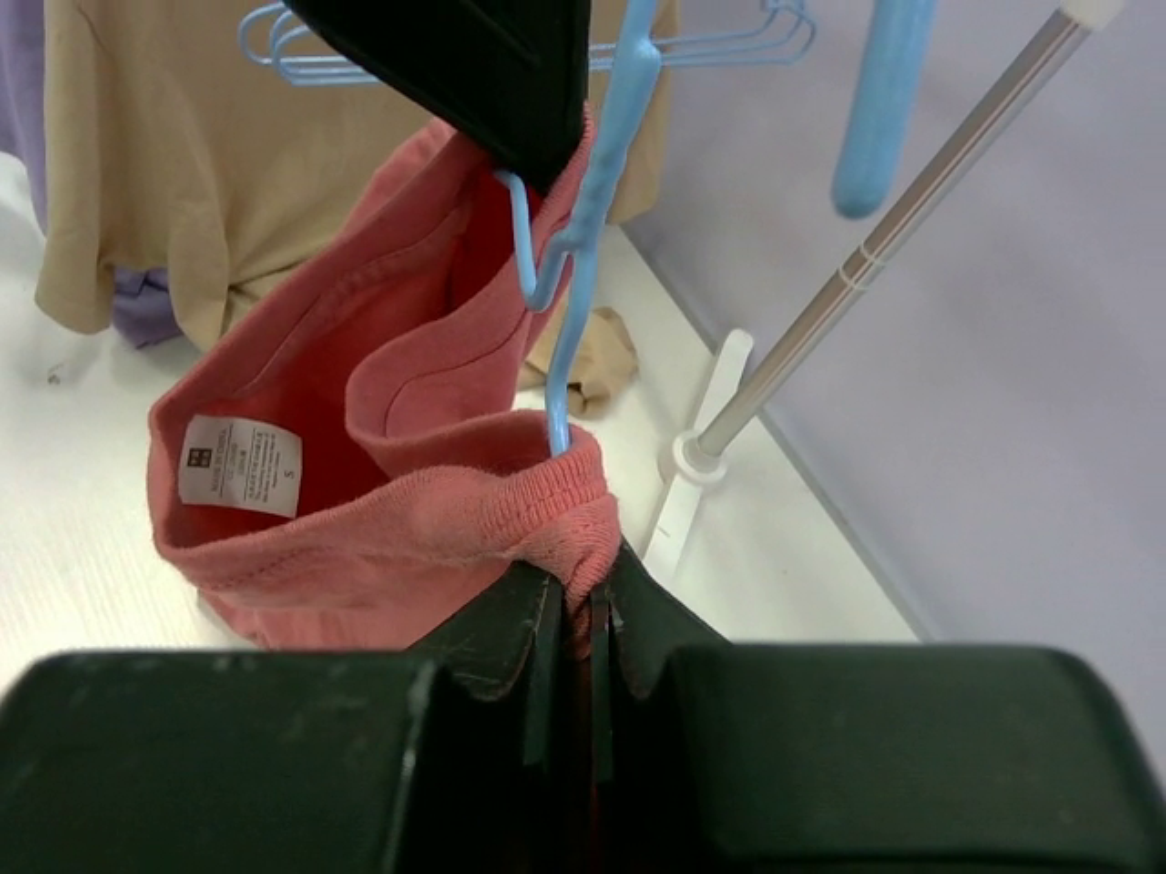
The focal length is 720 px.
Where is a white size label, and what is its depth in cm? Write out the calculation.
Pixel: (241, 461)
Edge pixels: (235, 508), (247, 419)
Apparent size = sqrt((247 - 235)^2 + (508 - 419)^2) = 90 px
Real size: about 2.4 cm
Distance from the camera = focal length * real size / apparent size = 720 * 2.4 / 90 = 19.2 cm
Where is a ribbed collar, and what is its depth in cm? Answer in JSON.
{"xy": [593, 519], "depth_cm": 10.9}
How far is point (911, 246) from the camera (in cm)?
60.4
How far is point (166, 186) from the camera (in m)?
0.446
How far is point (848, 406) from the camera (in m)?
0.696
